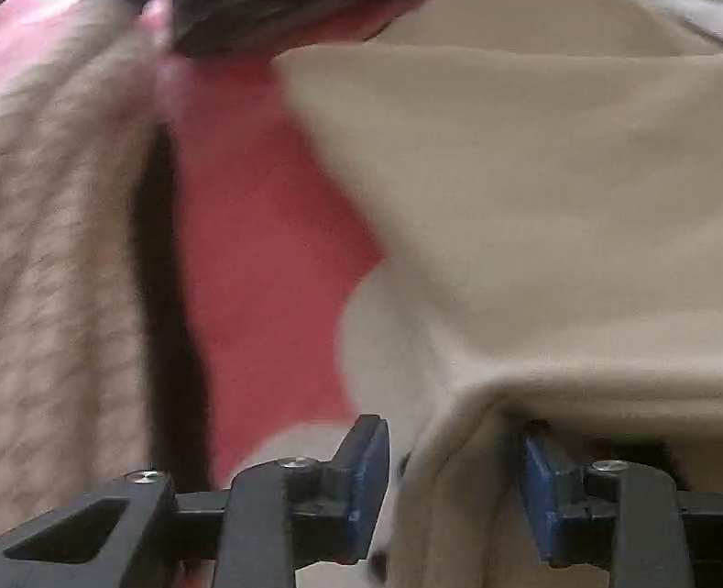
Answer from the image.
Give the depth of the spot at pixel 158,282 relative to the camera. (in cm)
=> It's 27 centimeters away.
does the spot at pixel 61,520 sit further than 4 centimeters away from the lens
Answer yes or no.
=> Yes
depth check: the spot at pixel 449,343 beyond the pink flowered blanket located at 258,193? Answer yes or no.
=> No
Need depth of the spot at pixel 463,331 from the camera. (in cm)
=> About 18 centimeters.
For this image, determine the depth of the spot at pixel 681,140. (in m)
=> Maybe 0.20 meters.
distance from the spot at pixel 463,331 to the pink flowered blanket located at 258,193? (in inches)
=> roughly 6 inches
